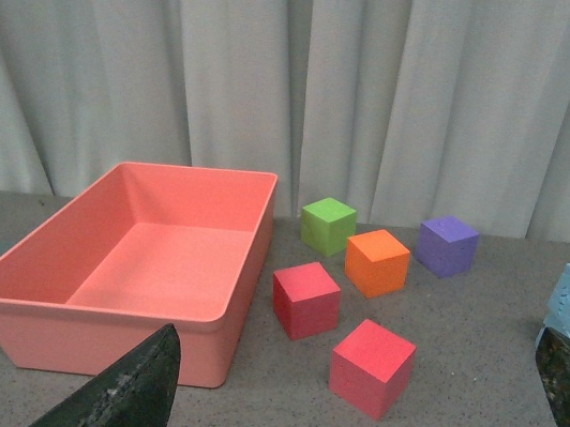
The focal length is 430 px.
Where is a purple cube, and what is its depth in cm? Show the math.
Position in the image: (448, 243)
Edge pixels: (418, 241), (473, 253)
Size in pixels = √((473 − 418)² + (253 − 241)²) = 56 px
Physical size ≈ 7.9 cm
Depth = focal length × physical size / size in pixels = 430 × 7.9 / 56 = 60.7 cm
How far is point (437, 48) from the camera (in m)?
0.565
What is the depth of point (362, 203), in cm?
72.6
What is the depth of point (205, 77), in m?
0.619
